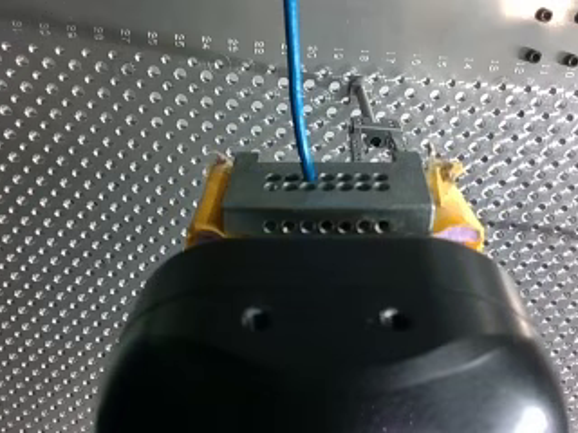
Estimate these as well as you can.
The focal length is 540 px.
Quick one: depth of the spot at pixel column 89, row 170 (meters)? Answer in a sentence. In camera coordinates, the spot at pixel column 89, row 170 has a depth of 0.465 metres.
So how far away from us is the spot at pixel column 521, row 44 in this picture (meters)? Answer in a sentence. The distance between the lens and the spot at pixel column 521, row 44 is 0.404 metres.
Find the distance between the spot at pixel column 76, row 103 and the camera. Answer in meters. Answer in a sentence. In camera coordinates, the spot at pixel column 76, row 103 has a depth of 0.437 metres.
